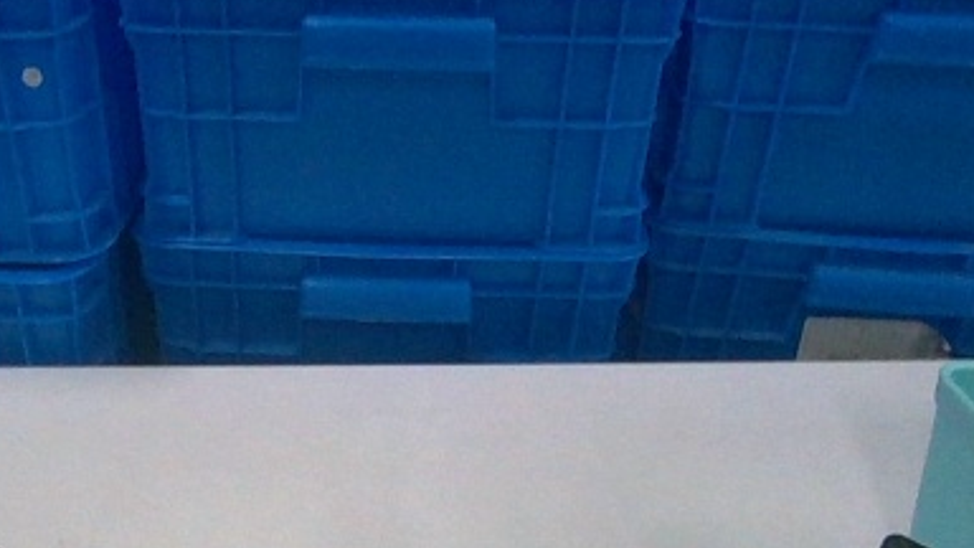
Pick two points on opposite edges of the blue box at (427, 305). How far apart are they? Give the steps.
Real size: about 29.1 cm
Edges: (156, 297), (620, 312)
Size in pixels = sqrt((620 - 156)^2 + (312 - 297)^2) = 464 px
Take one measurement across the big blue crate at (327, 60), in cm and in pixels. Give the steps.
Real size: about 29.0 cm
Edges: (138, 60), (663, 60)
Size in pixels = 663 - 138 = 525 px
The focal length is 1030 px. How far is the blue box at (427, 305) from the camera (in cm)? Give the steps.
Depth = focal length * real size / size in pixels = 1030 * 29.1 / 464 = 64.6 cm
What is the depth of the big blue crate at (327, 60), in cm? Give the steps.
Depth = focal length * real size / size in pixels = 1030 * 29.0 / 525 = 56.9 cm
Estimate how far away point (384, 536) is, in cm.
47.6
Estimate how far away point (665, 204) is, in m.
0.65
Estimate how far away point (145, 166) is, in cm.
60.9
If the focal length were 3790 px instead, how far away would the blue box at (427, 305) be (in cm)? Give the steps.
Depth = focal length * real size / size in pixels = 3790 * 29.1 / 464 = 237.7 cm
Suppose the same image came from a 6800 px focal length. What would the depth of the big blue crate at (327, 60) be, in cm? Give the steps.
Depth = focal length * real size / size in pixels = 6800 * 29.0 / 525 = 375.6 cm
